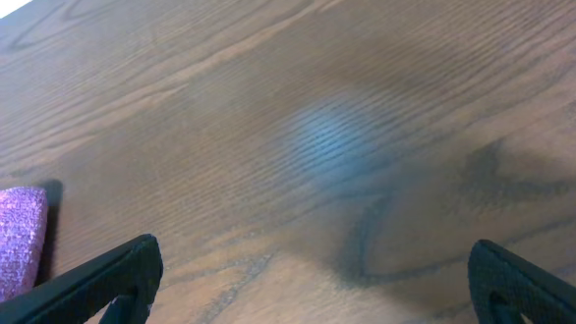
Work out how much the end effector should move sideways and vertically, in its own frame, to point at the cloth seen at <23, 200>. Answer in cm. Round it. Go 24 cm left and 8 cm down.
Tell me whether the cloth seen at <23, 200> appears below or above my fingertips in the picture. The cloth seen at <23, 200> appears above the fingertips in the picture.
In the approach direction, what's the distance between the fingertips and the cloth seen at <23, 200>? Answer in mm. About 146 mm, forward only.
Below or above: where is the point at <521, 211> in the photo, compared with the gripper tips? In the photo, the point at <521, 211> is above the gripper tips.
